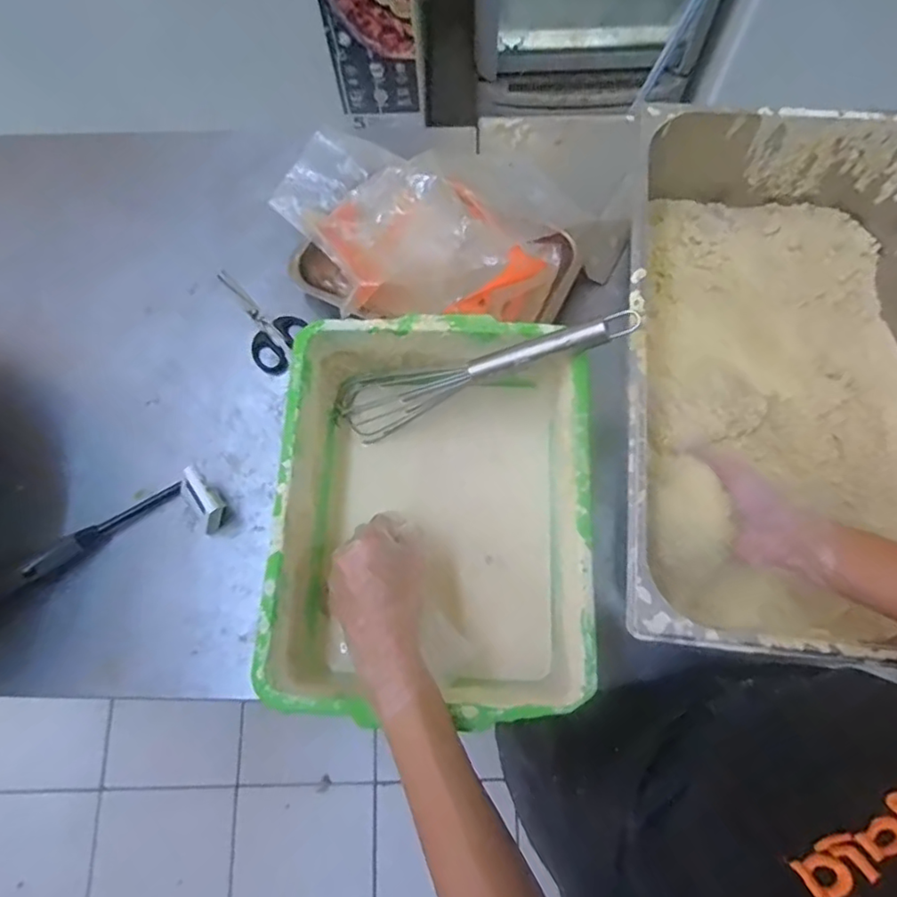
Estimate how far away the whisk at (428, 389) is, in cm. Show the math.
Opposite edges: (335, 402), (641, 324)
True size ≈ 30.6 cm
Apparent size = √((641 - 335)² + (402 - 324)²) = 316 px
Focal length ≈ 600 px
Depth = focal length × true size / apparent size = 600 × 30.6 / 316 = 58.1 cm
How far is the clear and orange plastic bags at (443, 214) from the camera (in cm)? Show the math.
Opposite edges: (269, 203), (578, 257)
True size ≈ 35.0 cm
Apparent size = √((578 - 269)² + (257 - 203)²) = 314 px
Depth = focal length × true size / apparent size = 600 × 35.0 / 314 = 66.9 cm
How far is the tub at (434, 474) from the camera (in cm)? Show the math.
Opposite edges: (462, 316), (462, 731)
True size ≈ 38.8 cm
Apparent size = 731 - 316 = 415 px
Depth = focal length × true size / apparent size = 600 × 38.8 / 415 = 56.1 cm
